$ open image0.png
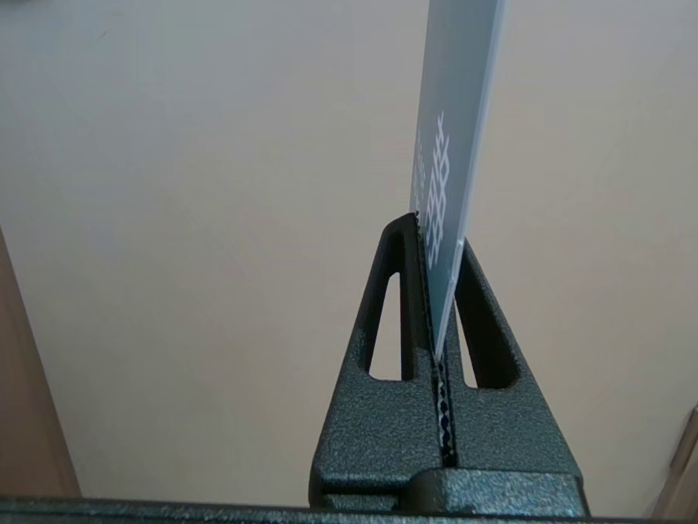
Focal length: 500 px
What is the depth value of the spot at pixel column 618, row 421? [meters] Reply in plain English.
It's roughly 0.682 metres from the lens.
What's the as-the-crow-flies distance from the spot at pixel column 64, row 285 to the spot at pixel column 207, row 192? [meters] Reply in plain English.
Somewhere around 0.223 metres.
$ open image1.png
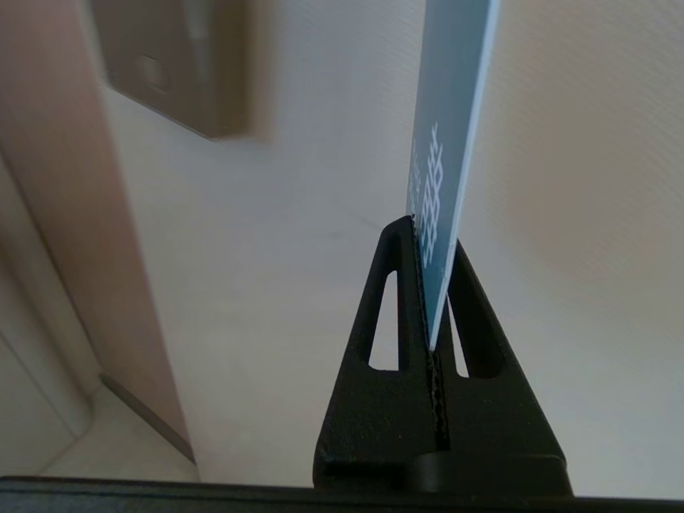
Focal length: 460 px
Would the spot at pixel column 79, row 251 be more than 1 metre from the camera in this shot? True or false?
False
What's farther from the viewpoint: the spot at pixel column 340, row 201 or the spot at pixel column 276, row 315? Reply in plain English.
The spot at pixel column 276, row 315, it's more distant.
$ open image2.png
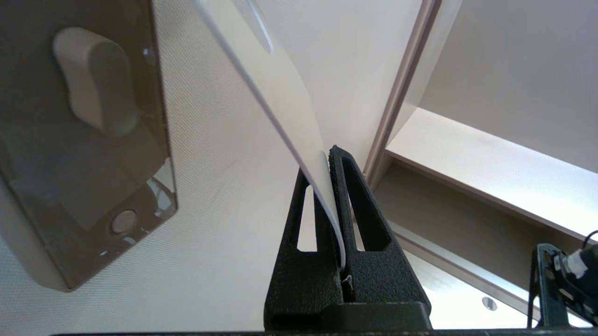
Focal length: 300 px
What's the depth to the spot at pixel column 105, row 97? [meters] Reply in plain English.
0.127 metres or so.
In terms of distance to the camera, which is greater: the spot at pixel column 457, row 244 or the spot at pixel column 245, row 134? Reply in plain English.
The spot at pixel column 457, row 244 is the farther one.
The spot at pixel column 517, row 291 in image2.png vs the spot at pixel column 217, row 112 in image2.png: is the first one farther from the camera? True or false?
True
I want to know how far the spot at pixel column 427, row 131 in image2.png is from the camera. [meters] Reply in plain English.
I'd estimate 1.136 metres.
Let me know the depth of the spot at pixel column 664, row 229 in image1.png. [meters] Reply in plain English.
0.113 metres from the camera.
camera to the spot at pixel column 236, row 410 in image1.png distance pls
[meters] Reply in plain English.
It's about 0.433 metres away.
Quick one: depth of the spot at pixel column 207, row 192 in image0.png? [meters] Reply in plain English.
That's 0.559 metres.
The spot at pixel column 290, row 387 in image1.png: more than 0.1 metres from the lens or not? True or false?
True
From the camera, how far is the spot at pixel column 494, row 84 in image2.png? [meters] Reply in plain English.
1.060 metres from the camera.
